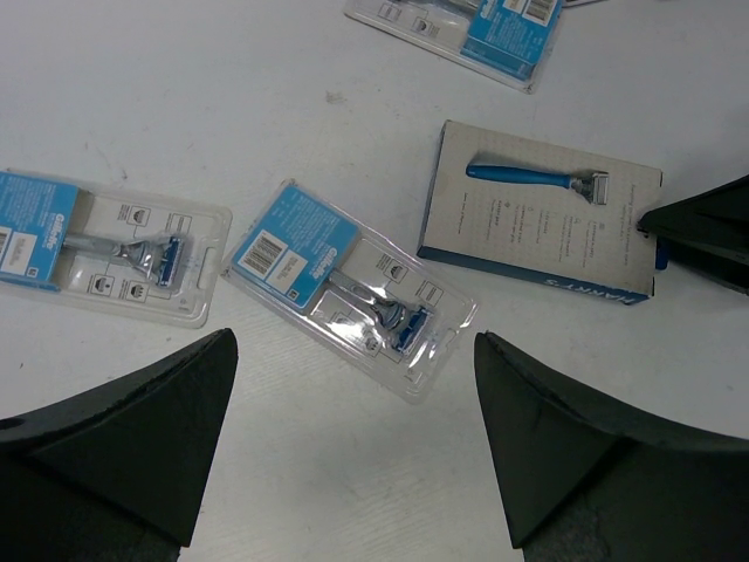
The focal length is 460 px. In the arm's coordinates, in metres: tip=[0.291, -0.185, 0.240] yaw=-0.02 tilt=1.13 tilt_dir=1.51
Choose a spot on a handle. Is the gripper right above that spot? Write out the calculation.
Handle: at (503, 175)
Where the gripper would land: (347, 373)
Error right in the image ≈ 0.123 m
Error up in the image ≈ 0.158 m
Image right, in the arm's axes = (cos(yaw), sin(yaw)) = (cos(-0.02), sin(-0.02)) = (1.000, -0.020)
Image up, in the arm's axes = (-sin(yaw), cos(yaw)) = (0.020, 1.000)
Move = error right · image right + error up · image up = 0.123 · (1.000, -0.020) + 0.158 · (0.020, 1.000) = (0.126, 0.156) m
New position = tip + move = (0.291, -0.185) + (0.126, 0.156) = (0.417, -0.029) m
Distance to move = √(0.126² + 0.156²) = 0.201 m
Lined up (within 0.02 m)? 0.201 ≥ 0.02, so no
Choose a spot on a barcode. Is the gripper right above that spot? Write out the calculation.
Barcode: at (266, 248)
Where the gripper would land: (347, 373)
Error right in the image ≈ -0.066 m
Error up in the image ≈ 0.094 m
Image right, in the arm's axes = (cos(yaw), sin(yaw)) = (cos(-0.02), sin(-0.02)) = (1.000, -0.020)
Image up, in the arm's axes = (-sin(yaw), cos(yaw)) = (0.020, 1.000)
Move = error right · image right + error up · image up = -0.066 · (1.000, -0.020) + 0.094 · (0.020, 1.000) = (-0.064, 0.095) m
New position = tip + move = (0.291, -0.185) + (-0.064, 0.095) = (0.227, -0.090) m
Distance to move = √((-0.064)² + 0.095²) = 0.115 m
Lined up (within 0.02 m)? 0.115 ≥ 0.02, so no
